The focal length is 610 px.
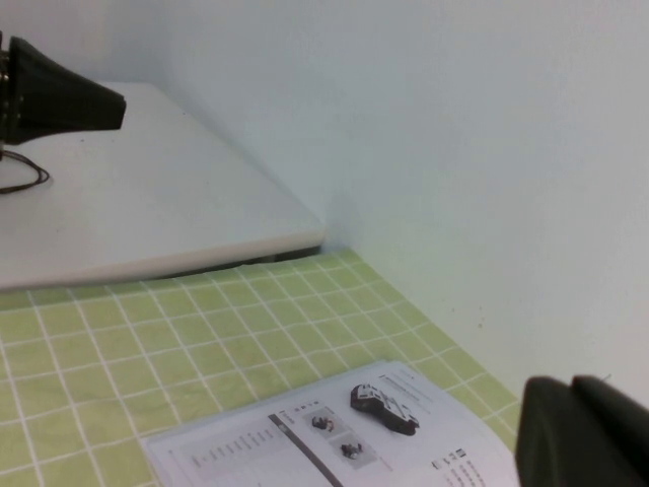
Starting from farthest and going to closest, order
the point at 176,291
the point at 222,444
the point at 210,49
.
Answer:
1. the point at 210,49
2. the point at 176,291
3. the point at 222,444

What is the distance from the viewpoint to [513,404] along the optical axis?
690 mm

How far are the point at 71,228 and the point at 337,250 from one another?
378mm

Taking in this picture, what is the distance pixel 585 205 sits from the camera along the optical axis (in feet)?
2.013

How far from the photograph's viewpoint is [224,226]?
0.877 m

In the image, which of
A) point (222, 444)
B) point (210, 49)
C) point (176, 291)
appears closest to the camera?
point (222, 444)

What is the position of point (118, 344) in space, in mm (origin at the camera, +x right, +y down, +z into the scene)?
(-205, 88, 622)

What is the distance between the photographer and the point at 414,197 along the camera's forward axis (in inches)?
31.55

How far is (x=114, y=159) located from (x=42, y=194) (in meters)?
0.159

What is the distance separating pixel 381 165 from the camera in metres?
0.840

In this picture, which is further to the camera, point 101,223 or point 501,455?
point 101,223

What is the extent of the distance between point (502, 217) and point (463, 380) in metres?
0.191

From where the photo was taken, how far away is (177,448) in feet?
1.713

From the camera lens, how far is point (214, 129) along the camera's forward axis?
46.21 inches

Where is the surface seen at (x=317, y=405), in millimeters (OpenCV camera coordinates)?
(-4, 143, 594)

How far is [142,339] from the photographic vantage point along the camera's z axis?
636 millimetres

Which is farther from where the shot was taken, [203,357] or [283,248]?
[283,248]

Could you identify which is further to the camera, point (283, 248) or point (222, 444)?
point (283, 248)

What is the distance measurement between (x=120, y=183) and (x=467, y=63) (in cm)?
52.0

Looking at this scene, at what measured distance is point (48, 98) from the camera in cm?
38.2

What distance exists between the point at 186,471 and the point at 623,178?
0.470m

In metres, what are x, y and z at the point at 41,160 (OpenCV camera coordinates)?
(-0.412, -0.141, 0.909)

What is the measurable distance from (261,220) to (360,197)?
0.153 meters
